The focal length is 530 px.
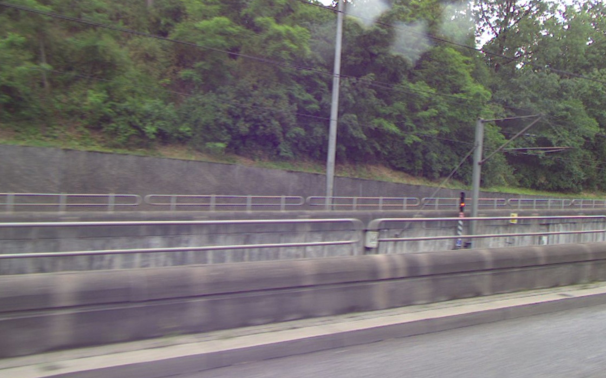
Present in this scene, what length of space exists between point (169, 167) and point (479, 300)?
17.8 metres

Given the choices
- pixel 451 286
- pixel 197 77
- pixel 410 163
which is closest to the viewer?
pixel 451 286

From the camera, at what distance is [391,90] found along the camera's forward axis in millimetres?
36437

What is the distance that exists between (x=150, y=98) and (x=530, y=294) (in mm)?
20034

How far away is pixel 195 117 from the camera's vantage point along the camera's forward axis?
2494cm

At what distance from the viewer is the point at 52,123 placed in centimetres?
2202

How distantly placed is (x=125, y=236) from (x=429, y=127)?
22894 millimetres

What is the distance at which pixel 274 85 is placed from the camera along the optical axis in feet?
91.4

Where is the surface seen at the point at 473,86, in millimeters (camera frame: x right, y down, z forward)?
(10978, -6342, 34842)

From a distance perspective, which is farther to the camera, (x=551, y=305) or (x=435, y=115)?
(x=435, y=115)

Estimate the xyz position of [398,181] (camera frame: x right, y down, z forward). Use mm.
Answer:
(5363, -375, 30274)

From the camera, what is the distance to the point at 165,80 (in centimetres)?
2618

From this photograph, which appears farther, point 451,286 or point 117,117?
point 117,117

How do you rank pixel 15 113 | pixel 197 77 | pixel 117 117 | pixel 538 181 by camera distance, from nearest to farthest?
pixel 15 113 → pixel 117 117 → pixel 197 77 → pixel 538 181

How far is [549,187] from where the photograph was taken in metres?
44.1

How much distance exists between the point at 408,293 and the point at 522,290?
198 cm

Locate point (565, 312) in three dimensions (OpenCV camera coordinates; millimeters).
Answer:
(3363, 1529, 6951)

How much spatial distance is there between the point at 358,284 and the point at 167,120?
20.0 metres

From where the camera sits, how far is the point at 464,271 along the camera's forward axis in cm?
694

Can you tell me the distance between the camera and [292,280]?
5.49 m

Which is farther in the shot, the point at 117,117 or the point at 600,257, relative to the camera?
the point at 117,117

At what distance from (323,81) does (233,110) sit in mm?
6672

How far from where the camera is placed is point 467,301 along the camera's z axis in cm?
674
